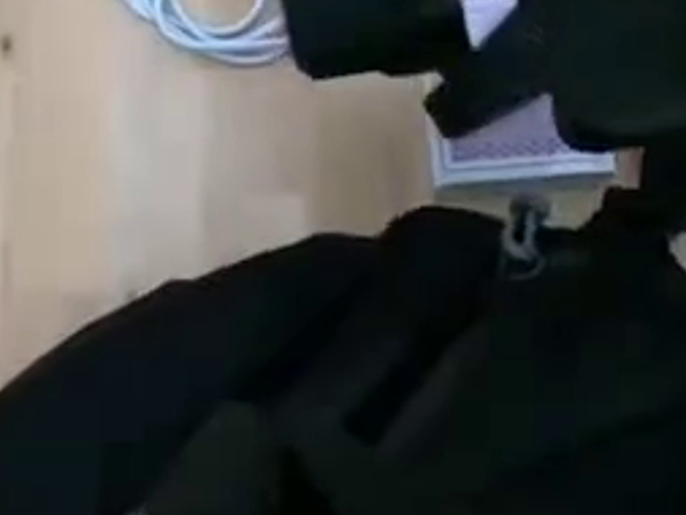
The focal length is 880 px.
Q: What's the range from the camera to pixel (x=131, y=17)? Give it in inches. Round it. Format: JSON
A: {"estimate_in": 15}
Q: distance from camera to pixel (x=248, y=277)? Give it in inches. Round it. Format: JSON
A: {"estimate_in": 13}
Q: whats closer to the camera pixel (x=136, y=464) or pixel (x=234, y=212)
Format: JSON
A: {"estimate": "pixel (x=136, y=464)"}
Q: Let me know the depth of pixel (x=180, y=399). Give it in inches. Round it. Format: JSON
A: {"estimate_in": 12}
